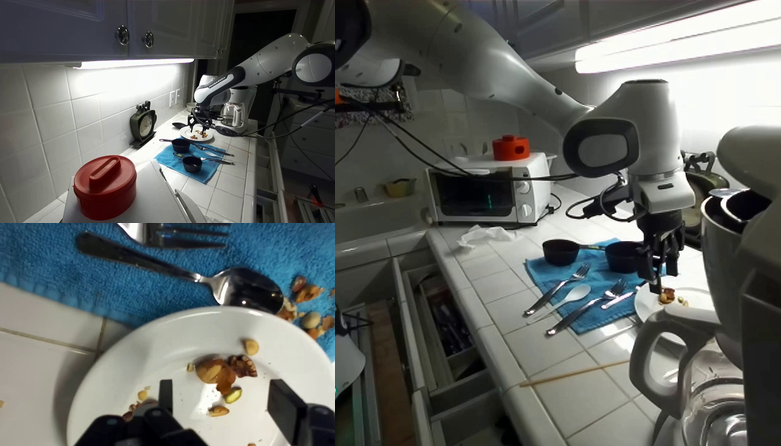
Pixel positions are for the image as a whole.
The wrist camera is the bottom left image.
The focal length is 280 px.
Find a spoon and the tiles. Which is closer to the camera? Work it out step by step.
Spoon: pixel (249, 290), depth ≈ 18.9 cm
Tiles: pixel (1, 435), depth ≈ 21.8 cm
Comparison: 18.9 < 21.8
Answer: spoon
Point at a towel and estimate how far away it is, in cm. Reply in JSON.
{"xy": [39, 279], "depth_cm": 17.2}
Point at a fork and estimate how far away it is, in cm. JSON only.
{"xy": [150, 235], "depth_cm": 16.9}
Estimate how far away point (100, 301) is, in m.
0.18
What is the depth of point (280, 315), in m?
0.20
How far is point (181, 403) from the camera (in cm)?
21.7
